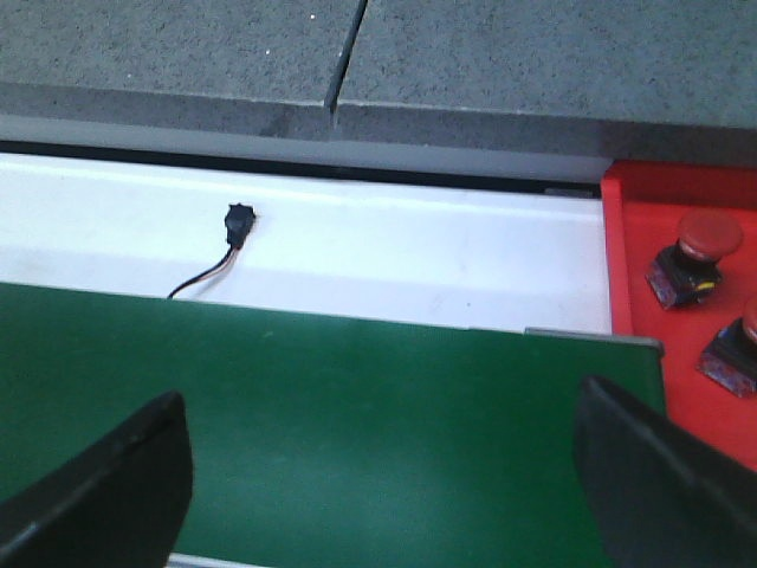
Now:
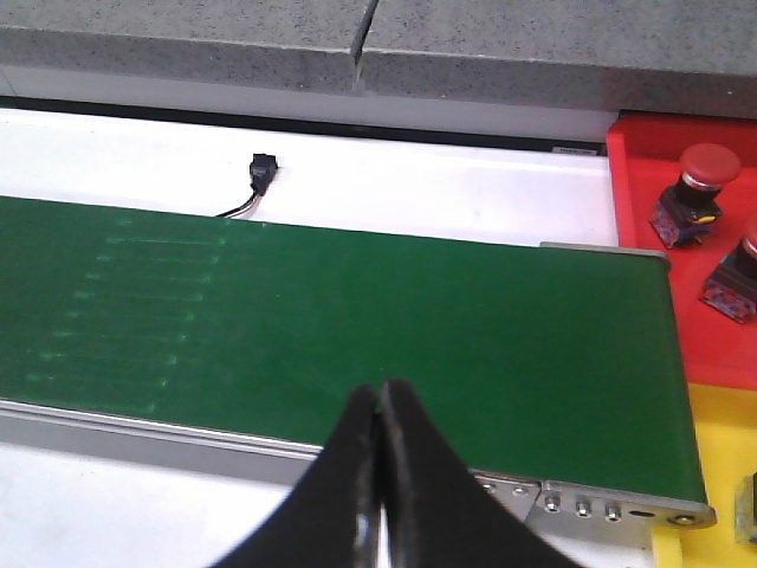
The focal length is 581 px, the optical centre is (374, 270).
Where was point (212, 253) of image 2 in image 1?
[180, 348]
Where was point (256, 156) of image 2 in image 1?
[231, 208]
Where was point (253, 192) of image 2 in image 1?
[229, 248]
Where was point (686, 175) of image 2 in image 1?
[684, 244]
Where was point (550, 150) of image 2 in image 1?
[542, 192]
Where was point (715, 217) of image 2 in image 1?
[714, 283]
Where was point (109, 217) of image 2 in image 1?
[72, 305]
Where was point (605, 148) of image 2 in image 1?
[600, 192]
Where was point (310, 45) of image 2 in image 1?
[281, 97]
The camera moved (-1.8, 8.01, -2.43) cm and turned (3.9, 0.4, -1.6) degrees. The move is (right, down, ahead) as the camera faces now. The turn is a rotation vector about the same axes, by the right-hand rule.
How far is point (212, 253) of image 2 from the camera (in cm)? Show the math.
In image 1: (180, 348)
Lens distortion: small
With the camera's turn undone = (180, 348) rotated by (-3.9, -0.4, 1.6) degrees = (171, 383)
Shift in y = 383 - 253 = 130 px
Pixels from centre = 383 - 270 = 113 px
Depth = (focal length * move down - pixels from centre * move ahead) / shift = (581 * 8.01 - 113 * (-2.43)) / 130 = (4653.81 - (-274.59)) / 130 = 4928.4 / 130 = 37.9 cm
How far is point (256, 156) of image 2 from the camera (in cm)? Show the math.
In image 1: (231, 208)
Lens distortion: small
With the camera's turn undone = (231, 208) rotated by (-3.9, -0.4, 1.6) degrees = (229, 244)
Shift in y = 244 - 156 = 88 px
Pixels from centre = 244 - 270 = -26 px
Depth = (focal length * move down - pixels from centre * move ahead) / shift = (581 * 8.01 - (-26) * (-2.43)) / 88 = (4653.81 - 63.18) / 88 = 4590.63 / 88 = 52.2 cm
